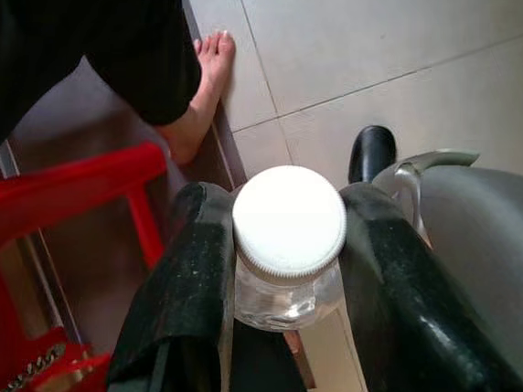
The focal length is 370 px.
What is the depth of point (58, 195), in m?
0.454
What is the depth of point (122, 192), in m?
0.592
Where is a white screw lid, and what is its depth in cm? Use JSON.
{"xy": [289, 211], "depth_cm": 8.7}
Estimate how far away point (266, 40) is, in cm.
66.3
